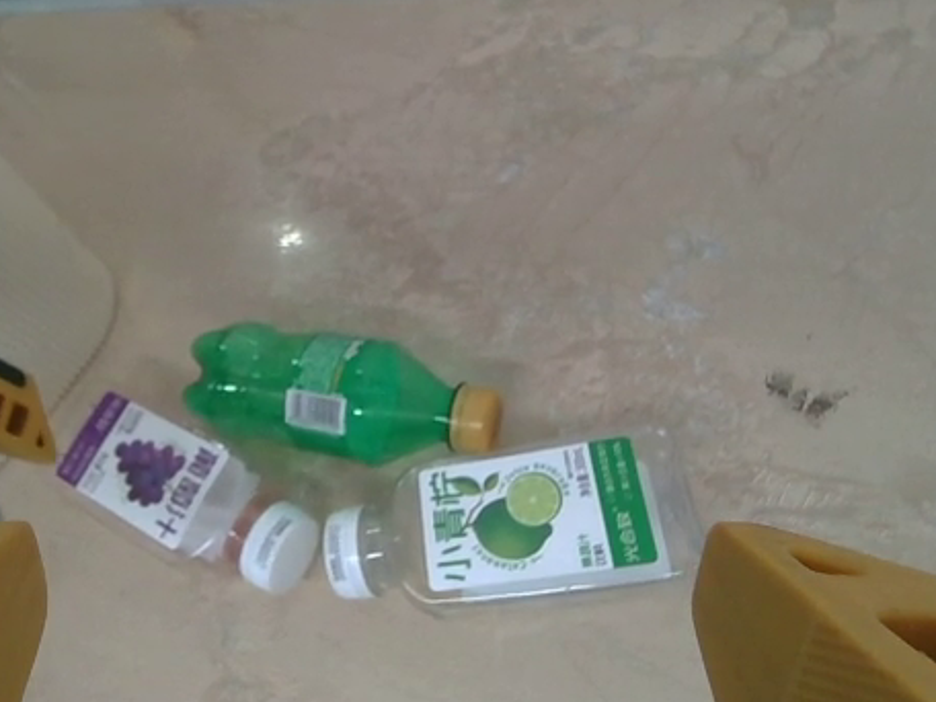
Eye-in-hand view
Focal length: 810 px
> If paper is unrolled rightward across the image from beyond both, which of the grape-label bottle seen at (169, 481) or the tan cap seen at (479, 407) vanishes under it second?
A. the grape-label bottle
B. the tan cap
B.
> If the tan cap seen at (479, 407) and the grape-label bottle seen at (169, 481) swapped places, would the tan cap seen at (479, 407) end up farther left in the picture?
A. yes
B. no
A.
